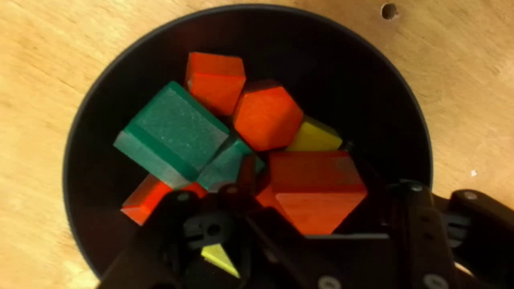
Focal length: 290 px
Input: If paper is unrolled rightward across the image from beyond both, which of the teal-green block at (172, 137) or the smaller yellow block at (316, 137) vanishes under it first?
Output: The teal-green block.
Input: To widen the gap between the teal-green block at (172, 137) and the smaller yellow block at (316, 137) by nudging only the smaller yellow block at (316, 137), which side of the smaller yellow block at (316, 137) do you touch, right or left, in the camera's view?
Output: Left.
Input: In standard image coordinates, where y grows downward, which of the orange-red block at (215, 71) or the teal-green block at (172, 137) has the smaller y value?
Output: The orange-red block.
